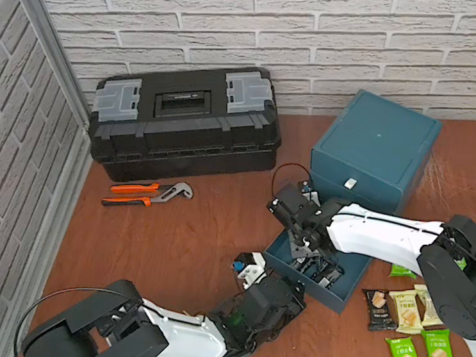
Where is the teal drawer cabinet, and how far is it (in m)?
(375, 150), 0.878 m
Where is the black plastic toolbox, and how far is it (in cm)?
(173, 124), 98.7 cm
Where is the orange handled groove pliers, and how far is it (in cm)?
(155, 191), 107.3 cm
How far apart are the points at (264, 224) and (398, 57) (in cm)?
51.7
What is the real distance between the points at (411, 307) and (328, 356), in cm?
18.7
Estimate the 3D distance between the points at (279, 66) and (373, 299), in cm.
58.8
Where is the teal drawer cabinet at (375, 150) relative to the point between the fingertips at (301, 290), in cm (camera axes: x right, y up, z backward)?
14.0, 27.1, 2.5
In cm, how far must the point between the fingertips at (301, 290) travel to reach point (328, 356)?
12.9
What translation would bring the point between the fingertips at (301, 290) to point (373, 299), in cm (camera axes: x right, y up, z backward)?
14.2, -2.0, -0.5
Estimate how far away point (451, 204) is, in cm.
107.3
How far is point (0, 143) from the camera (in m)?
0.902
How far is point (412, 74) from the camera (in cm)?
116.2
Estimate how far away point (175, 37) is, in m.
1.081
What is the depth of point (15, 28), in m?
0.953
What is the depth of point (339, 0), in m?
1.007
